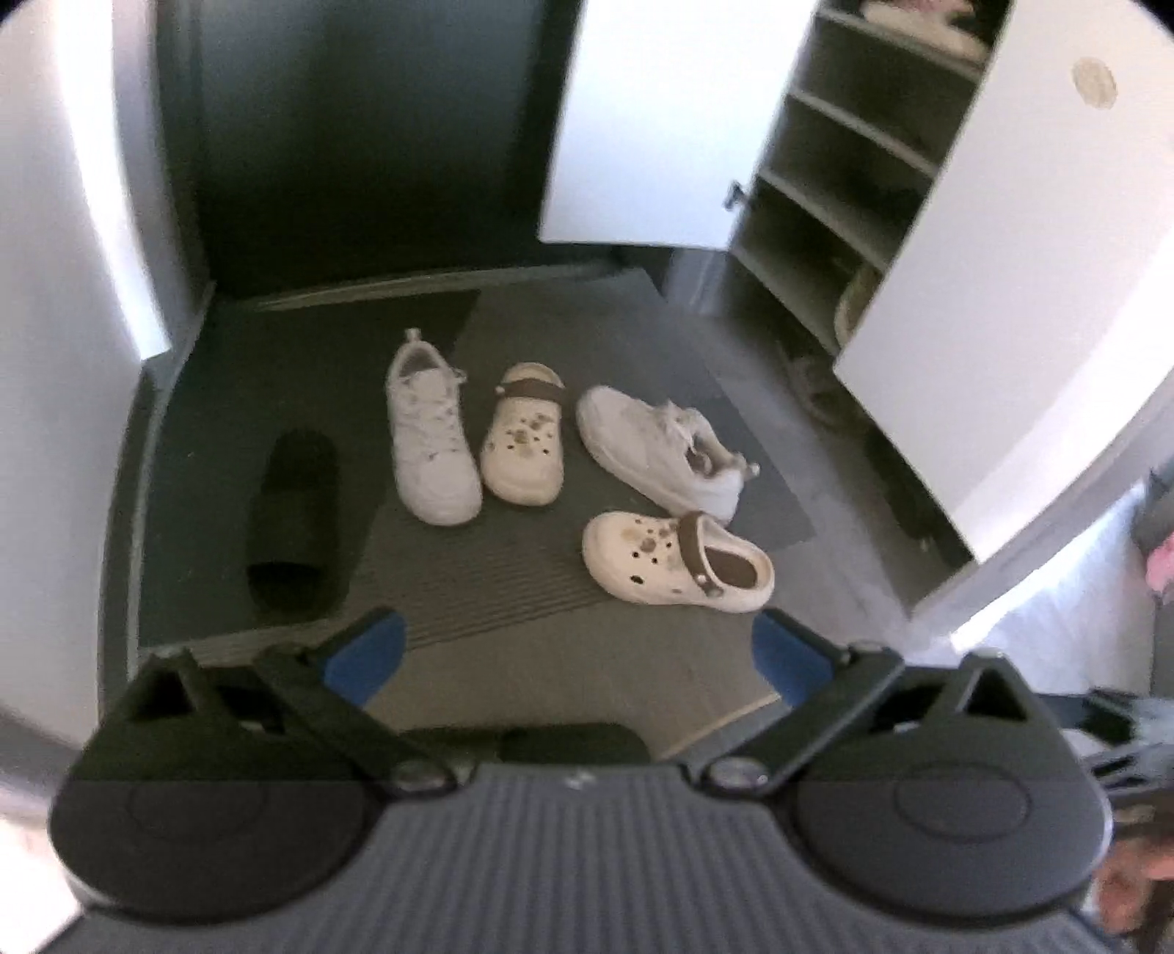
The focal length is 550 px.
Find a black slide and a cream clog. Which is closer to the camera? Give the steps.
Black slide: pixel (294, 522), depth ≈ 57.4 cm
Cream clog: pixel (523, 445), depth ≈ 70.4 cm
Compare the depths: 57.4 < 70.4
Closer: black slide
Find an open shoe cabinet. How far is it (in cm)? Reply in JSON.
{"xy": [844, 191], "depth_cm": 83.3}
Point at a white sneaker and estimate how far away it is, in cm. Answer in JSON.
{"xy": [430, 441], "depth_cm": 66.8}
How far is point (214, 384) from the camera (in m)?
0.737
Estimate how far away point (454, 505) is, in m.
0.657
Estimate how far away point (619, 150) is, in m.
0.754
